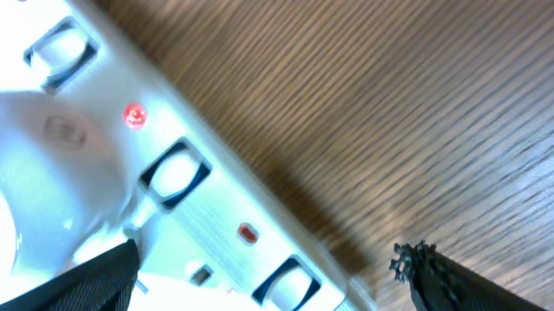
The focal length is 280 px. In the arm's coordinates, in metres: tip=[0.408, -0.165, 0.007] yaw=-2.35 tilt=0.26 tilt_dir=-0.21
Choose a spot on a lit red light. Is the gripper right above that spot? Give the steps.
Lit red light: at (134, 115)
Where the gripper would land: (273, 257)
Offset right in the image ≈ -0.046 m
Offset up in the image ≈ 0.047 m
Image right, in the arm's axes = (cos(yaw), sin(yaw)) = (cos(-2.35), sin(-2.35)) = (-0.703, -0.711)
Image up, in the arm's axes = (-sin(yaw), cos(yaw)) = (0.711, -0.703)
Move = offset right × image right + offset up × image up = -0.046 × (-0.703, -0.711) + 0.047 × (0.711, -0.703) = (0.066, 0.000) m
Target = tip + move = (0.408, -0.165) + (0.066, 0.000) = (0.474, -0.165) m
Length of the move = √(0.066² + 0.000²) = 0.066 m
Lined up (within 0.02 m)? 0.066 ≥ 0.02, so no
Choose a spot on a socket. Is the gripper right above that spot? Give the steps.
Socket: at (198, 216)
Where the gripper would land: (273, 257)
Offset right in the image ≈ -0.025 m
Offset up in the image ≈ 0.014 m
Image right, in the arm's axes = (cos(yaw), sin(yaw)) = (cos(-2.35), sin(-2.35)) = (-0.703, -0.711)
Image up, in the arm's axes = (-sin(yaw), cos(yaw)) = (0.711, -0.703)
Move = offset right × image right + offset up × image up = -0.025 × (-0.703, -0.711) + 0.014 × (0.711, -0.703) = (0.028, 0.008) m
Target = tip + move = (0.408, -0.165) + (0.028, 0.008) = (0.436, -0.157) m
Length of the move = √(0.028² + 0.008²) = 0.029 m
Lined up (within 0.02 m)? 0.029 ≥ 0.02, so no
